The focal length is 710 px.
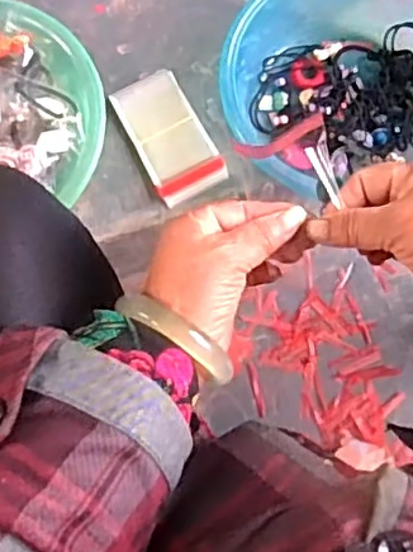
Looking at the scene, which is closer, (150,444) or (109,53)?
(150,444)

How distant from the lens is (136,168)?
2.157 feet

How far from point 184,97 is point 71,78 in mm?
110

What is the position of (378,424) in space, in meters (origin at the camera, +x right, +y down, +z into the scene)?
(0.185, 0.156, 0.790)

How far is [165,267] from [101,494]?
116 millimetres

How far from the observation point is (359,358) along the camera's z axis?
806 mm

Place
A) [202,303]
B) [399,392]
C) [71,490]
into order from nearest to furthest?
[71,490] < [202,303] < [399,392]

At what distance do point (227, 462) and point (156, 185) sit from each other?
0.303 metres

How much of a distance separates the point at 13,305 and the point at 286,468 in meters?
0.174

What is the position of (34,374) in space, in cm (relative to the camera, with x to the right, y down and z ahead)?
(-8.3, 4.7, 35.6)

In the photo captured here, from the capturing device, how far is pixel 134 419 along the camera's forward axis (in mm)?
355

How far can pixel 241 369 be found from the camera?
0.805 m

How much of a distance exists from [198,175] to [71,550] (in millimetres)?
384

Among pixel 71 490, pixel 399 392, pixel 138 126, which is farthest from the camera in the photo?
pixel 399 392

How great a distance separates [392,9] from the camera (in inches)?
25.98

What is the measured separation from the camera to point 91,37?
67.8 centimetres

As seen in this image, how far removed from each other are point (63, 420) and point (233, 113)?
33.4cm

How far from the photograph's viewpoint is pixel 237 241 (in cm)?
39.7

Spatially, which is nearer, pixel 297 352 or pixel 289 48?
pixel 289 48

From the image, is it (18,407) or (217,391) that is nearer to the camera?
(18,407)

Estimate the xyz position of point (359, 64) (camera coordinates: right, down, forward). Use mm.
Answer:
(151, -208, 671)

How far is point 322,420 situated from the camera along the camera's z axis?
79.5cm

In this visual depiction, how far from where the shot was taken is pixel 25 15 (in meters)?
0.622
